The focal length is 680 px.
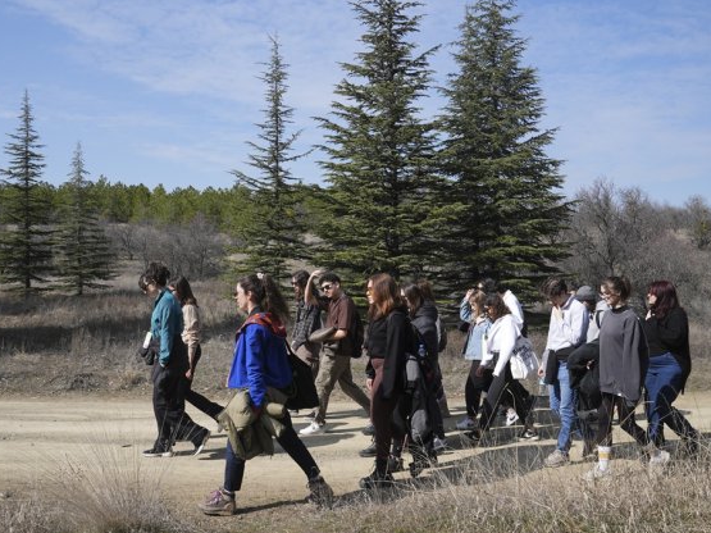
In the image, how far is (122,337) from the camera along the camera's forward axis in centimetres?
2203

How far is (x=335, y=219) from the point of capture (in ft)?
83.1

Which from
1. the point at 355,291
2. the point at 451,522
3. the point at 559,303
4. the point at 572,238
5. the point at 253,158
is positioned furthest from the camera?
the point at 572,238

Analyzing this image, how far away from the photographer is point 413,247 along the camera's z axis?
1028 inches

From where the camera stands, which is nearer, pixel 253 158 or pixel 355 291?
pixel 355 291

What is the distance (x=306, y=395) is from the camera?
595 centimetres

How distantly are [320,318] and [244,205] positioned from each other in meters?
22.8

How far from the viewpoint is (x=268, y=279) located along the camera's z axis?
707cm

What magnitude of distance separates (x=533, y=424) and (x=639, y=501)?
4065 mm

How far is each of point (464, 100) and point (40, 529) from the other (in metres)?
27.5

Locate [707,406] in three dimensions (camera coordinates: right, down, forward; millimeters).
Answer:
(5843, 2334, 11727)

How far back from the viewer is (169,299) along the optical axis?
7.72 meters

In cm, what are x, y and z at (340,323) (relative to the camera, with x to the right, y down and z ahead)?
(-19, 70, 843)

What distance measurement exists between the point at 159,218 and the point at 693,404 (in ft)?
231

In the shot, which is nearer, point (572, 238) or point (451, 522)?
point (451, 522)

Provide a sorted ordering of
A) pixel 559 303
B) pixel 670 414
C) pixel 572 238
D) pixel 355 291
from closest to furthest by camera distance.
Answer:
pixel 670 414 < pixel 559 303 < pixel 355 291 < pixel 572 238

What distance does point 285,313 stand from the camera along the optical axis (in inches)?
254

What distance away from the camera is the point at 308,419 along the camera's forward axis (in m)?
10.0

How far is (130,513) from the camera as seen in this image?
16.8 feet

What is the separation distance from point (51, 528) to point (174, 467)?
242 centimetres

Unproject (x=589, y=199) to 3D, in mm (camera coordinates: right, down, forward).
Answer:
(12842, -3694, 38496)

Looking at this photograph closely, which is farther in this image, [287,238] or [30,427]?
[287,238]

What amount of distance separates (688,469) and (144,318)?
2309 cm
